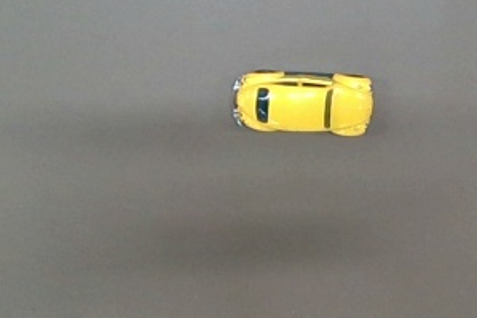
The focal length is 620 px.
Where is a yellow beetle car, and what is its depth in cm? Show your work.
Position in the image: (272, 101)
Edges: (233, 99), (371, 105)
Span in pixels = sqrt((371 - 233)^2 + (105 - 99)^2) = 138 px
Physical span: about 10.7 cm
Distance from the camera = focal length * physical span / span in pixels = 620 * 10.7 / 138 = 48.1 cm
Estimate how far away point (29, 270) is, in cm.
52.3
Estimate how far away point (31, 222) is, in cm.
51.1
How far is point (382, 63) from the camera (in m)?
0.492
